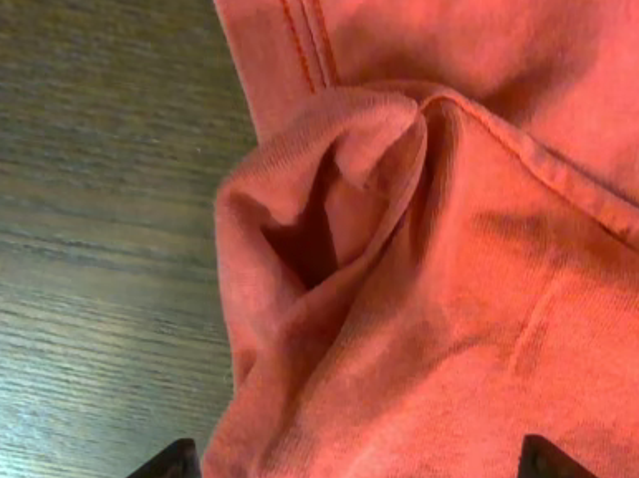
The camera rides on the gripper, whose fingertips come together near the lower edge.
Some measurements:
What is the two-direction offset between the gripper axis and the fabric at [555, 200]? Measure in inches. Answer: right: 1.8in, up: 1.3in
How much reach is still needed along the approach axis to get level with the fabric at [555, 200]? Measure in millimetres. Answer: 52mm
